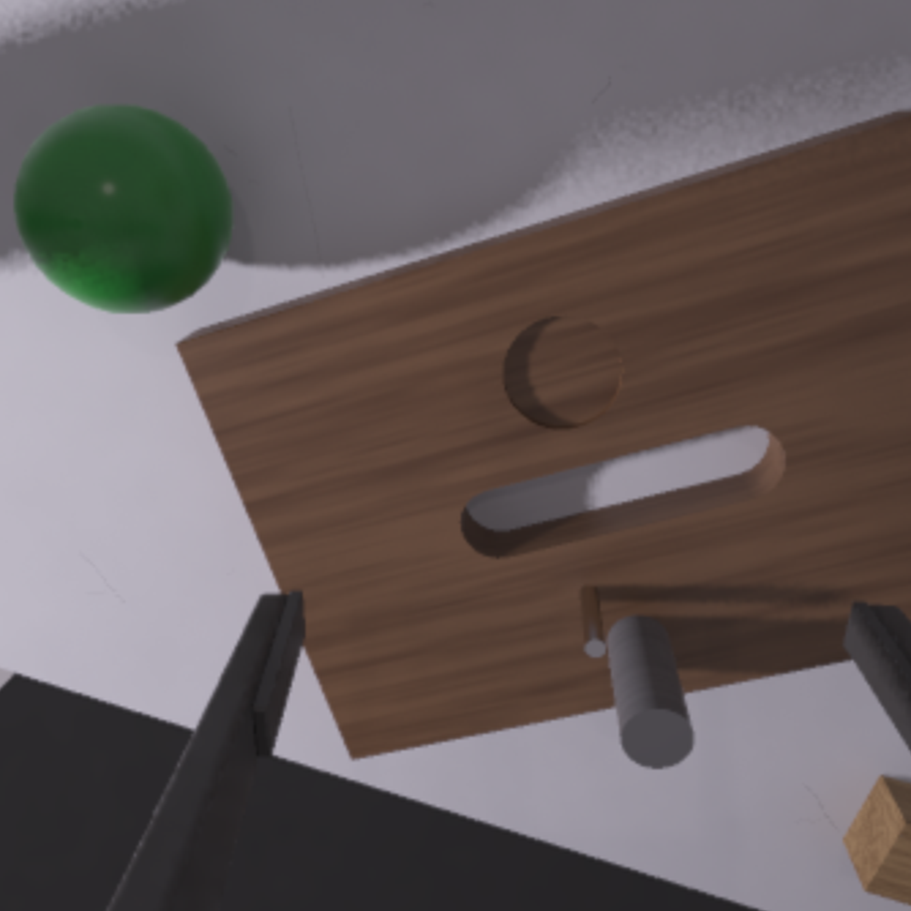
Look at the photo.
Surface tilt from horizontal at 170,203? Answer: 48 degrees
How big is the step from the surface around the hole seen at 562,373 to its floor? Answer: 4 mm
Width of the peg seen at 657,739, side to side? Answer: 20 mm
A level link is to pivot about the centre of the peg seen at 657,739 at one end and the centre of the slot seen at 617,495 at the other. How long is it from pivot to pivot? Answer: 52 mm
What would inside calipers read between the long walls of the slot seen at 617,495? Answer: 24 mm
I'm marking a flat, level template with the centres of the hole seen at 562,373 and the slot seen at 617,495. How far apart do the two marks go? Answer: 42 mm
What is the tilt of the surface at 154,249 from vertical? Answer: 51 degrees
